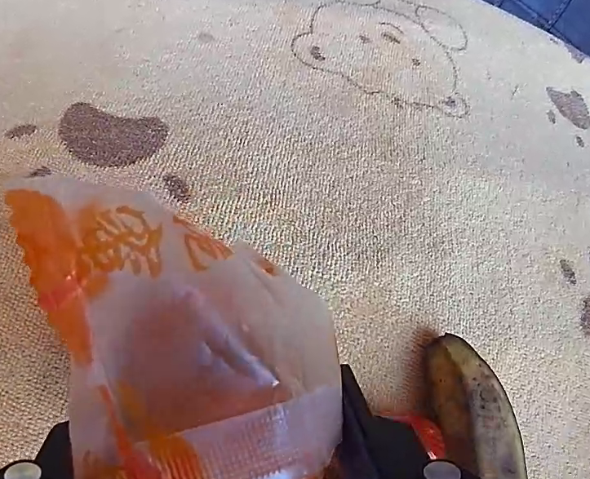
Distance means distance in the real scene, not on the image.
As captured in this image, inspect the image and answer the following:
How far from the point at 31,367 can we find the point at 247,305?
3.43 inches

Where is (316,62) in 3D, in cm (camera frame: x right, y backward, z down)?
(1.2, -23.9, -8.7)

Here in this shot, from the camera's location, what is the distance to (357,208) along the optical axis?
197mm

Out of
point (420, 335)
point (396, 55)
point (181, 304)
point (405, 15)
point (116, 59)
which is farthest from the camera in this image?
point (405, 15)

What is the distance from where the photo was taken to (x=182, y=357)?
0.08 meters

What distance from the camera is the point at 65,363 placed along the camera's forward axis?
0.444ft

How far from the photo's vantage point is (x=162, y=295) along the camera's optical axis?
0.08 meters

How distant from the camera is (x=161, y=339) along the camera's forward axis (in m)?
0.08

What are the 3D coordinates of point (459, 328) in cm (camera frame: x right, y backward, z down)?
(6.3, -18.3, 3.3)

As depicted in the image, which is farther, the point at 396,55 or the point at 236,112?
the point at 396,55

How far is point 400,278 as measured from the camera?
186 mm

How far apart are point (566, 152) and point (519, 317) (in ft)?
0.45

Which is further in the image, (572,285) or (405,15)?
(405,15)

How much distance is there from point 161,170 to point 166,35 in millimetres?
85

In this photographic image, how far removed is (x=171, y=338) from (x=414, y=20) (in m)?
0.27

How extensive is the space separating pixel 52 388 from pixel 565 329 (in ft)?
0.67

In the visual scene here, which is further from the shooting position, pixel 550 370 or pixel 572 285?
pixel 572 285

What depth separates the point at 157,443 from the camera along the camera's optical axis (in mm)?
73

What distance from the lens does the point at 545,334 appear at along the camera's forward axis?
0.638 ft

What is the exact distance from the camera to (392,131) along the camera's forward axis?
0.23 meters

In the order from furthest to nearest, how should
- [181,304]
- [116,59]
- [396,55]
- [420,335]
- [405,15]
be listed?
[405,15] → [396,55] → [116,59] → [420,335] → [181,304]

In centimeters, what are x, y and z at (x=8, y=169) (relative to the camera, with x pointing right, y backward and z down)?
(-10.1, -15.7, -2.6)

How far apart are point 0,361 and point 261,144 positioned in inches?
5.00
